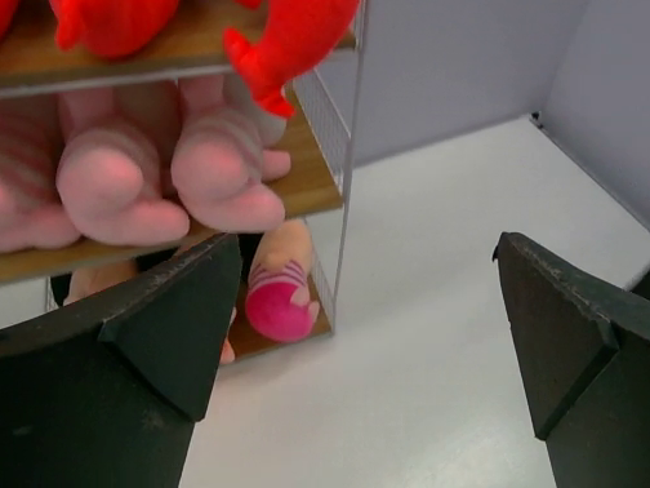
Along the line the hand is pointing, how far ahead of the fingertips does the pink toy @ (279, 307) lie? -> 0.155 metres
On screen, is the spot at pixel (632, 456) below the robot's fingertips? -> yes
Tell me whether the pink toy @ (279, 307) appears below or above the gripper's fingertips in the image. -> below
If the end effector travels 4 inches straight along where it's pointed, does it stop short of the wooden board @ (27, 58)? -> yes
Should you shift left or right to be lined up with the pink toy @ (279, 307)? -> left
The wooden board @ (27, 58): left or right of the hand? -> left
